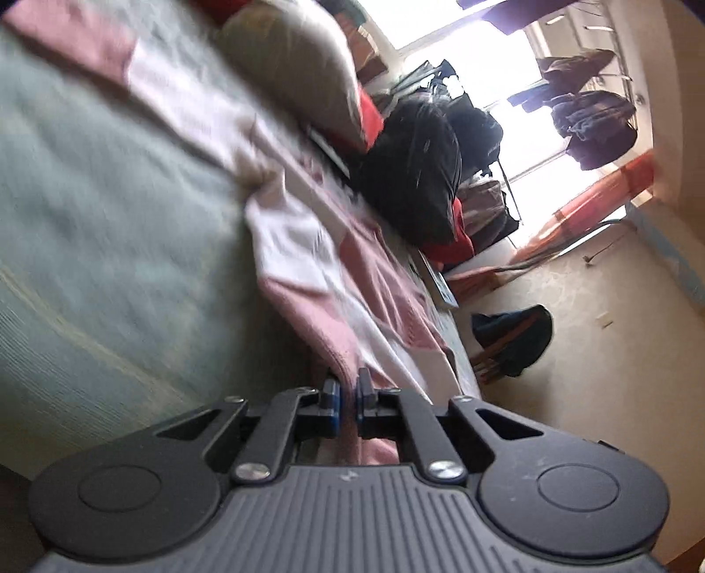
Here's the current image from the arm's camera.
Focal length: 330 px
what is distance of the floor @ (550,282) to the camera
Answer in a sentence.
The camera is separated from the floor @ (550,282) by 192.3 cm.
The point at (283,58) is how far from the camera? Answer in a sentence.
The camera depth at the point at (283,58) is 52.8 cm.
Let me know the depth of the point at (261,330). Answer in a sentence.
In this image, the depth of the point at (261,330) is roughly 21.8 cm.
Checking: how far is the point at (435,87) from my camera right now? Answer in a sentence.
The camera's distance to the point at (435,87) comes out to 173.7 cm.
camera to the point at (574,270) longer than camera to the point at (216,172)?
yes
Does the gap between the lens and the point at (516,429) exceed 3 cm?
yes
Estimate the true distance between the point at (216,172) and the floor @ (550,282). Answer in a sentence.
The straight-line distance between the point at (216,172) and the floor @ (550,282) is 222.7 cm.
